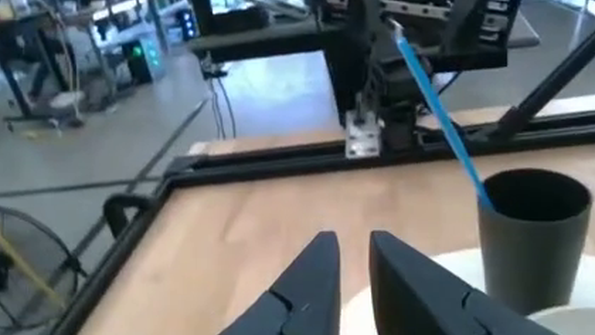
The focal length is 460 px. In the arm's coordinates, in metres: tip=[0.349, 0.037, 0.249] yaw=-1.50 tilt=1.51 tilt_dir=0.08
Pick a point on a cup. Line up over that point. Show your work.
Cup: at (534, 227)
Spot straight below the gripper: below the picture
Gap right in the picture ~ 0.120 m
Gap up in the picture ~ 0.170 m
Picture right, in the arm's axes = (cos(yaw), sin(yaw)) = (cos(-1.50), sin(-1.50)) = (0.071, -0.997)
Picture up, in the arm's axes = (-sin(yaw), cos(yaw)) = (0.997, 0.071)
Move = gap right * picture right + gap up * picture up = 0.120 * (0.071, -0.997) + 0.170 * (0.997, 0.071) = (0.178, -0.108) m
Goal = tip + move = (0.349, 0.037) + (0.178, -0.108) = (0.527, -0.071) m
Length of the move = sqrt(0.178**2 + (-0.108)**2) = 0.208 m
Lined up to begin with (within 0.02 m)? 0.208 >= 0.02, so no
